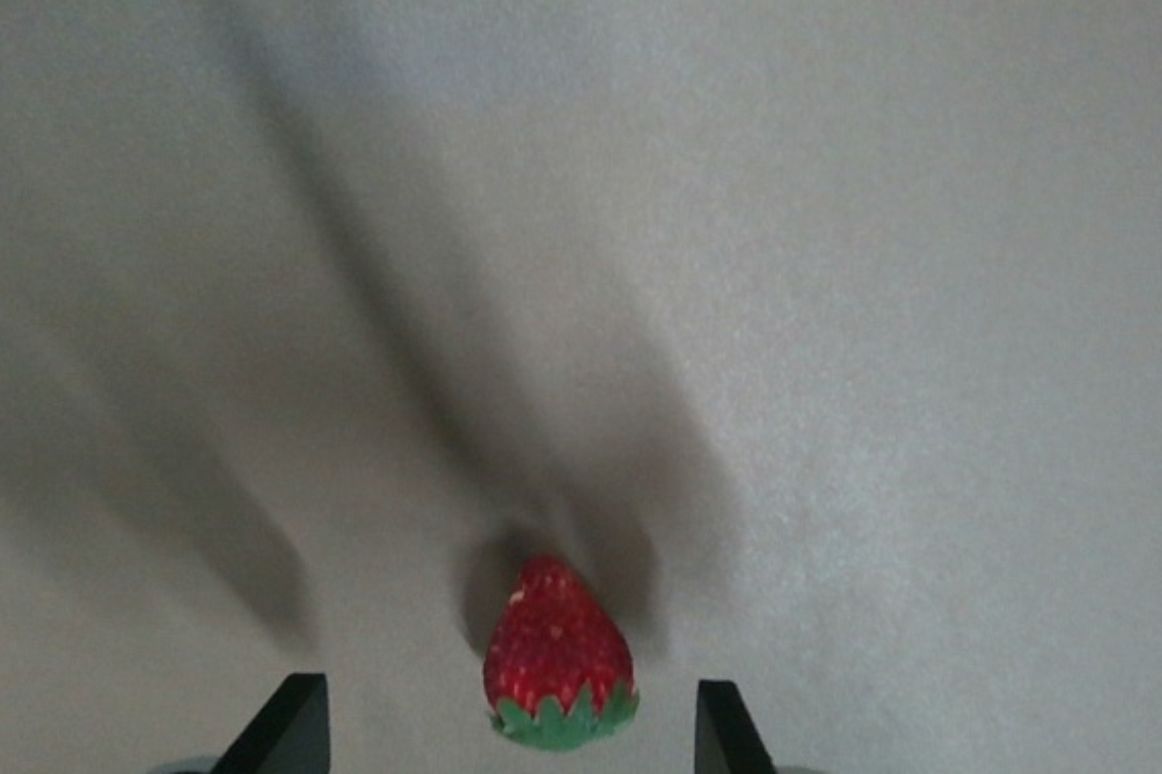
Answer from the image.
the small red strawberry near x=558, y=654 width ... 28 millimetres
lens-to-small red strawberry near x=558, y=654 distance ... 148 millimetres
